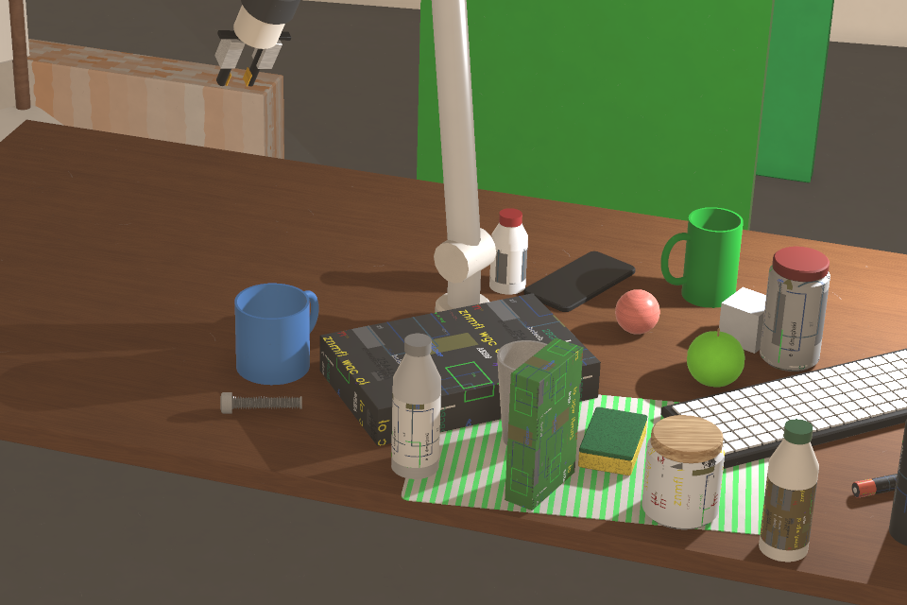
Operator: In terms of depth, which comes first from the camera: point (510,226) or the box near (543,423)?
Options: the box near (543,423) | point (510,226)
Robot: the box near (543,423)
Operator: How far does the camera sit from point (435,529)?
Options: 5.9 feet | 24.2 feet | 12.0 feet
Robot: 12.0 feet
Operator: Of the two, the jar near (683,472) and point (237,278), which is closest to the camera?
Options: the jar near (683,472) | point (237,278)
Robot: the jar near (683,472)
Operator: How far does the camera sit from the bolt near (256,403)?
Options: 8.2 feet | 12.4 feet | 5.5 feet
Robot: 8.2 feet
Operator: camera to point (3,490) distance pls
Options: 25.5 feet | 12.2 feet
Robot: 12.2 feet
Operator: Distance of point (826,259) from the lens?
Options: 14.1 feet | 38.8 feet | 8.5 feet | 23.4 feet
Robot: 8.5 feet
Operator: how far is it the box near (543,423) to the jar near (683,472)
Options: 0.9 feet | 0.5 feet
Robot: 0.5 feet
